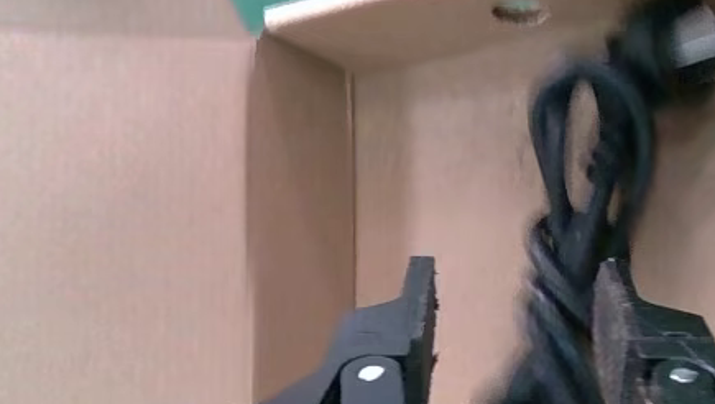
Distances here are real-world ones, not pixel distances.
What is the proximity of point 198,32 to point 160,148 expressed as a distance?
40mm

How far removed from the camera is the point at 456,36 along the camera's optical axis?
251 mm

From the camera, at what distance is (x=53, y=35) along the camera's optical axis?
9.49 inches

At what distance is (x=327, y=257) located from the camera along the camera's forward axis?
0.274m

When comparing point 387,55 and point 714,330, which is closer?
point 714,330

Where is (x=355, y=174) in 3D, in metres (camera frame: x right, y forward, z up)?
(0.001, 0.289, 0.010)

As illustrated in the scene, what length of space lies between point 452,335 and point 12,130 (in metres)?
0.154

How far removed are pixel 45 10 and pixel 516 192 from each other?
0.158 m

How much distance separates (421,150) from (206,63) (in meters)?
0.080

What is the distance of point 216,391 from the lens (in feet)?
0.771

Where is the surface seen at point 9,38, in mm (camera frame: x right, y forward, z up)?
(-102, 239, 48)

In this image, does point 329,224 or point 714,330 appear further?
point 329,224

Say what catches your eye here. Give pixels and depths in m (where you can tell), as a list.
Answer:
- plug [684,33]: 0.194 m
- black data cable [562,284]

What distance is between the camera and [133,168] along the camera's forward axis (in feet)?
0.787

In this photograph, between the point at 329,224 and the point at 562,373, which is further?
the point at 329,224

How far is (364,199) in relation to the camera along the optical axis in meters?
0.287

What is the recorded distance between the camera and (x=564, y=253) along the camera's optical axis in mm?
202

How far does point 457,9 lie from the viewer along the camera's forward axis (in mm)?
229
